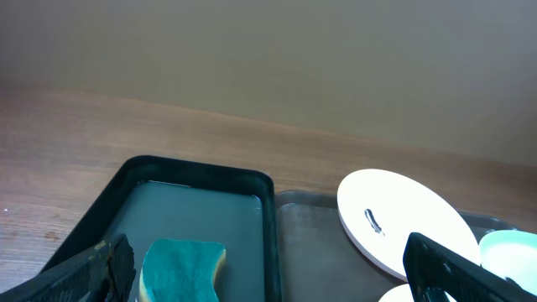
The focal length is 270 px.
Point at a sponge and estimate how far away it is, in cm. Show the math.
Pixel: (181, 268)
Opposite edges: (141, 270), (217, 273)
Size in the image = √((217 − 141)² + (273 − 270)²) = 76 px
Real size ≈ 6.3 cm
Depth = focal length × real size ÷ size in the image = 270 × 6.3 ÷ 76 = 22.4 cm
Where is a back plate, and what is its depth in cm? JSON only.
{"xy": [403, 219], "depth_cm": 38.3}
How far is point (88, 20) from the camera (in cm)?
52.2
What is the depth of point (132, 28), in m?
0.531
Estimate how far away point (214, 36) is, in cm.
54.1
